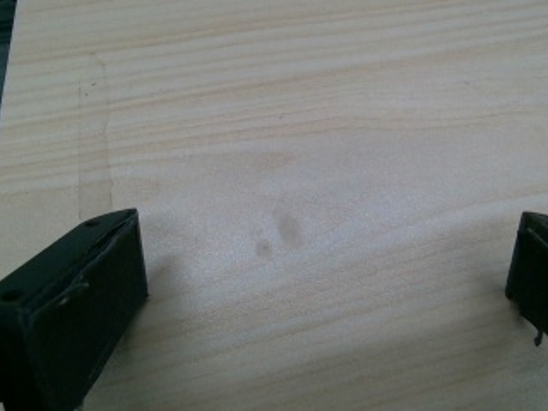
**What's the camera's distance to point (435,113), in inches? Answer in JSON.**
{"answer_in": 5}

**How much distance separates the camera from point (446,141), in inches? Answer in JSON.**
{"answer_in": 5}

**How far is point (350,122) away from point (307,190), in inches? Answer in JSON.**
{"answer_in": 1}

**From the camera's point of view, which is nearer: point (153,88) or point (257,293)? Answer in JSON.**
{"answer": "point (257,293)"}

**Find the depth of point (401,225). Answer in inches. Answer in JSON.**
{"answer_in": 4}

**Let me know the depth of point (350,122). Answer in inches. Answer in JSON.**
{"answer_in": 5}

